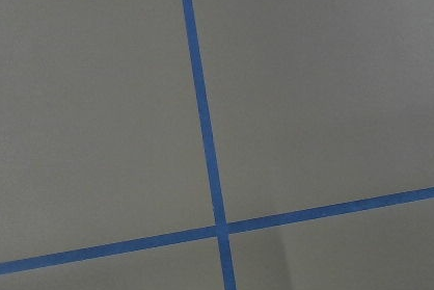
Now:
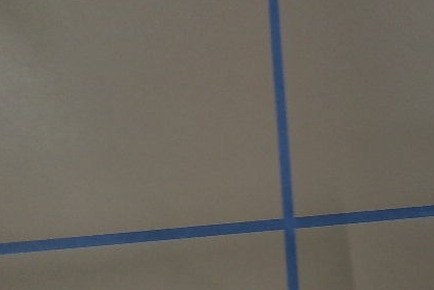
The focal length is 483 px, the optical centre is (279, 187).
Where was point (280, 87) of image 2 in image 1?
[204, 96]
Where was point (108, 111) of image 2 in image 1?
[28, 132]
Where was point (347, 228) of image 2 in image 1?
[280, 229]
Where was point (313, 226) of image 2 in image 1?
[246, 230]
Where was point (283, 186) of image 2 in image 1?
[214, 193]
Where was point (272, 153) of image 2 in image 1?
[200, 161]
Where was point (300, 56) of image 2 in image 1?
[222, 64]
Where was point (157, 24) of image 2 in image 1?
[74, 41]
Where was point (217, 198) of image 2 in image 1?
[147, 210]
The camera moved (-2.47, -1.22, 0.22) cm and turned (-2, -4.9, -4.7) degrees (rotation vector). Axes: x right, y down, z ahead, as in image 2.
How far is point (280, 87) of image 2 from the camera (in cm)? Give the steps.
Same point in image 1: (204, 96)
Lens distortion: small
Corrected for the turn = (204, 96) rotated by (2, 4.9, 4.7) degrees = (254, 75)
Parallax in x = 254 - 280 = -26 px
Pixels from centre = 254 - 279 = -25 px
Depth = (focal length * move right - pixels from centre * move ahead) / parallax = (483 * (-2.47) - (-25) * 0.22) / (-26) = (-1193.01 - (-5.5)) / (-26) = -1187.51 / (-26) = 45.7 cm
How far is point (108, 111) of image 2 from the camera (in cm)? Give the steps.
Same point in image 1: (28, 132)
Lens distortion: small
Corrected for the turn = (28, 132) rotated by (2, 4.9, 4.7) degrees = (83, 99)
Parallax in x = 83 - 108 = -25 px
Pixels from centre = 83 - 279 = -196 px
Depth = (focal length * move right - pixels from centre * move ahead) / parallax = (483 * (-2.47) - (-196) * 0.22) / (-25) = (-1193.01 - (-43.12)) / (-25) = -1149.89 / (-25) = 46.0 cm
